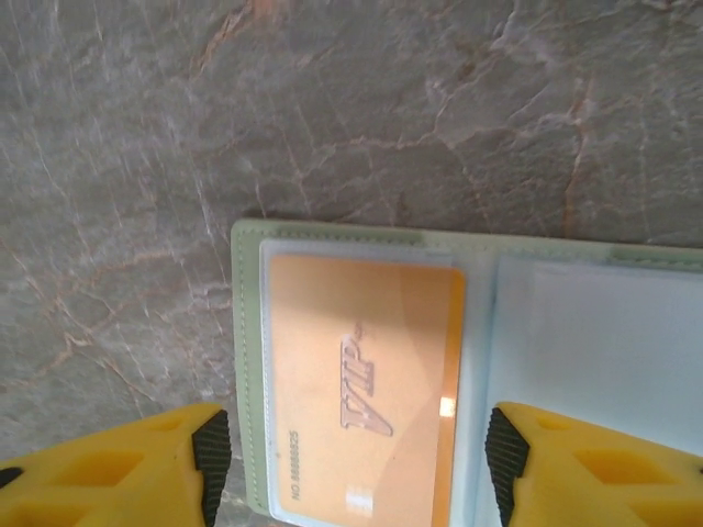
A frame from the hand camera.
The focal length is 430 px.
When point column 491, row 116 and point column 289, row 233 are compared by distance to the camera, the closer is point column 491, row 116.
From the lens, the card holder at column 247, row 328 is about 0.134 meters away.
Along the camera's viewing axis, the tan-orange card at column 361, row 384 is 0.121 meters out.
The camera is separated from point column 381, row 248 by 0.117 meters.
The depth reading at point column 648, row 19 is 0.089 meters.
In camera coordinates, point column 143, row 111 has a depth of 0.136 meters.
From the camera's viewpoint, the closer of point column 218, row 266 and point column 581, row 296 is point column 581, row 296.
